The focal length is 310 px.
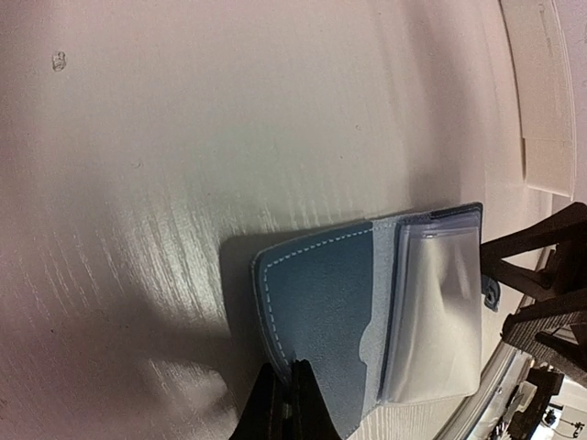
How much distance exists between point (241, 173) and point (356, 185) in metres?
0.046

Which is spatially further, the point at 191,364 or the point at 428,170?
the point at 428,170

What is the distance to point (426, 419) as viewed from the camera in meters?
0.203

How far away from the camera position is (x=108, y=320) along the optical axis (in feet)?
0.216

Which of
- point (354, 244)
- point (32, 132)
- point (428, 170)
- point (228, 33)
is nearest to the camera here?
point (32, 132)

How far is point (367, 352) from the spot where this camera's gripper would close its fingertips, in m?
0.046

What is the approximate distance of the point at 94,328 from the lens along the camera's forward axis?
2.50 inches

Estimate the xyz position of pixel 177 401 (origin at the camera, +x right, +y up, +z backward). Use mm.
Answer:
(-32, -56, -78)

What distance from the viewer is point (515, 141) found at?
253 mm

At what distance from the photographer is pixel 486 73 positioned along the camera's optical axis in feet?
0.628

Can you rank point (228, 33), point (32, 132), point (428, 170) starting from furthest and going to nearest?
point (428, 170) > point (228, 33) > point (32, 132)

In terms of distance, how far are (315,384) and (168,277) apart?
0.049 metres

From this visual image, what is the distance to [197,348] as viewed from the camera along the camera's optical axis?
8.1 cm

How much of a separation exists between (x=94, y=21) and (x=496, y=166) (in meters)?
0.269

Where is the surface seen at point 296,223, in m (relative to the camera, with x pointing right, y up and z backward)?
(0.004, -0.003, -0.096)

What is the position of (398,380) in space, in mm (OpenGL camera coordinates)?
(56, -82, -132)

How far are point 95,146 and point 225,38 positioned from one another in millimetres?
44

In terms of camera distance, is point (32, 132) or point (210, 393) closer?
point (32, 132)

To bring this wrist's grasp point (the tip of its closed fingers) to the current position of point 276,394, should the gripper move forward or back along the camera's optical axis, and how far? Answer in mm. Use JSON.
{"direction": "back", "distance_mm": 18}

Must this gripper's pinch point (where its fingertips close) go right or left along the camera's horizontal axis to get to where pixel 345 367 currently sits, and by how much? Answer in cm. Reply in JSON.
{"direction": "right", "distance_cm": 2.4}

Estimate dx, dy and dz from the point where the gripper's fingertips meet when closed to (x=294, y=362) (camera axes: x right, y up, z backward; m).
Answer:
(0.003, 0.008, 0.005)

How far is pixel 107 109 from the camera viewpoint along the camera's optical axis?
61 millimetres

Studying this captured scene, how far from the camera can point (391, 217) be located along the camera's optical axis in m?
0.122

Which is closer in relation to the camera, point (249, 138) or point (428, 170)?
point (249, 138)

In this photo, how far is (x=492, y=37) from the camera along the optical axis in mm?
204

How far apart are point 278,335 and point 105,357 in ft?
0.165

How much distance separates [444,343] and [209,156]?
13.4 centimetres
